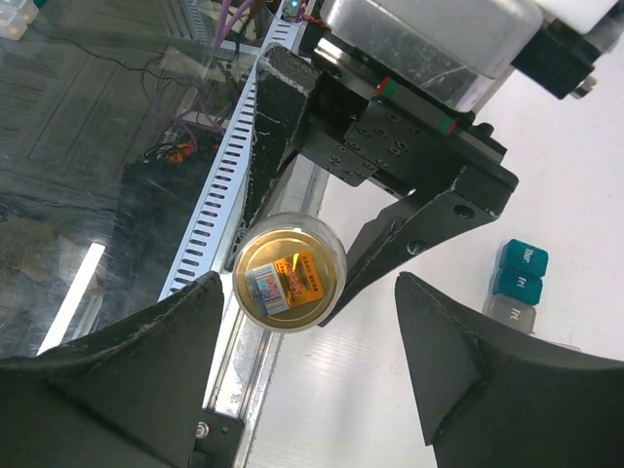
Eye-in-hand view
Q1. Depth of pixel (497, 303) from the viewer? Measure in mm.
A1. 348

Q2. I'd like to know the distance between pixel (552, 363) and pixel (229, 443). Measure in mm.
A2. 329

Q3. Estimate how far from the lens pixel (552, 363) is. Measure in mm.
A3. 63

